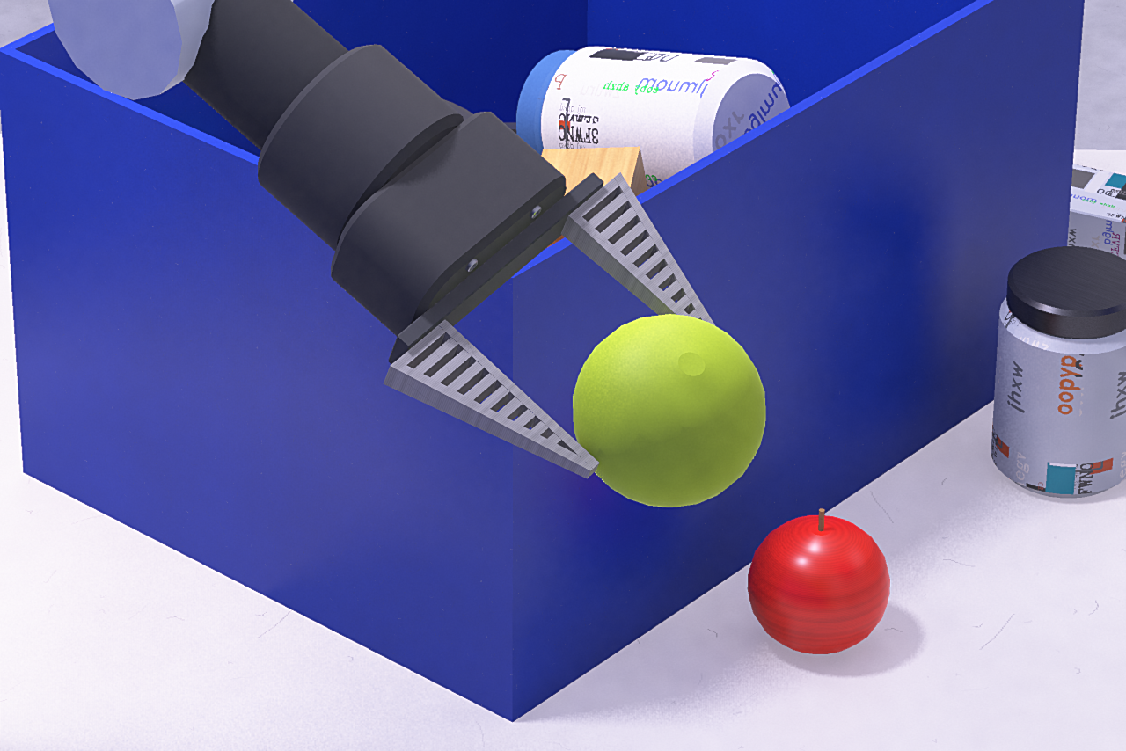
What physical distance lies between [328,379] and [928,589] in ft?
0.970

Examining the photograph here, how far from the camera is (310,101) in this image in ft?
5.424

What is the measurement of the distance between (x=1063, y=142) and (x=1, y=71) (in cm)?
49.9

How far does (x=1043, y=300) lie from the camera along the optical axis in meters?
2.155

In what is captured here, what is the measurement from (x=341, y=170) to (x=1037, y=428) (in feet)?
2.009

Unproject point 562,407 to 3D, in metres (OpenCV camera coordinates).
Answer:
(0.000, 0.013, 1.994)

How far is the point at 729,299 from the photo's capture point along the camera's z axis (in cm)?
206.4

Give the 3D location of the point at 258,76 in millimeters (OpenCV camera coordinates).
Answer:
(-106, -104, 1668)

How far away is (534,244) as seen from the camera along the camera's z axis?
1.671 metres

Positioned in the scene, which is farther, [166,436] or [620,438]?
[166,436]

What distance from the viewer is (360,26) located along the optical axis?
2.283m

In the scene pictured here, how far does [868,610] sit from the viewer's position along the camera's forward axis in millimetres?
2068

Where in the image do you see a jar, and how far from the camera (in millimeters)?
[1062, 373], 2160 millimeters

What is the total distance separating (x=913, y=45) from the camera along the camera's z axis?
6.917 feet

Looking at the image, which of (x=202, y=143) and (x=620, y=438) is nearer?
(x=620, y=438)

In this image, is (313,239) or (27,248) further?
(27,248)

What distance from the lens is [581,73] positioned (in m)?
2.168

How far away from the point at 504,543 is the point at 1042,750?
0.808 ft
